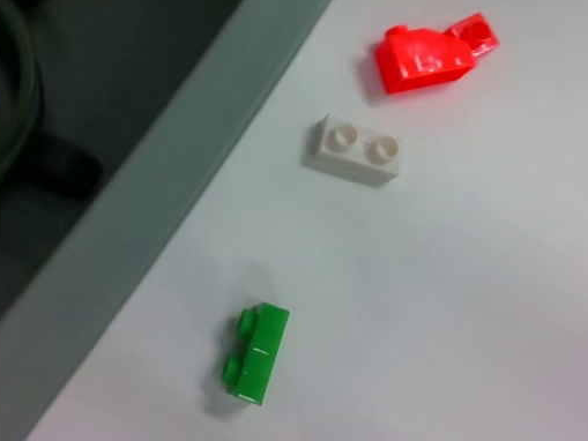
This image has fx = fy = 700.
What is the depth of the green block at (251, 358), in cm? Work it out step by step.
Physical span ≈ 3.1 cm
Edges: (239, 398), (268, 303)
Span in the image = √((268 - 239)² + (398 - 303)²) = 99 px
Depth = focal length × physical span / span in the image = 700 × 3.1 / 99 = 21.9 cm
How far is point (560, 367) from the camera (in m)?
0.26
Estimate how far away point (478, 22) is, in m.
0.28
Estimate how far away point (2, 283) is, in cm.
23.1
